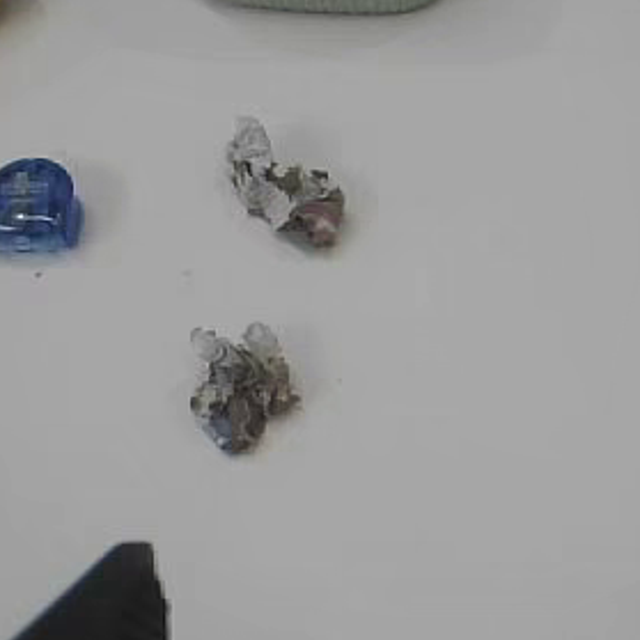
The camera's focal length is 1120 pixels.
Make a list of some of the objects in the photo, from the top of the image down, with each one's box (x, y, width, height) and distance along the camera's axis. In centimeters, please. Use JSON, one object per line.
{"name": "crumpled foil", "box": [227, 117, 119, 131], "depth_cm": 43.5}
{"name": "crumpled foil", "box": [190, 323, 108, 131], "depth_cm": 39.0}

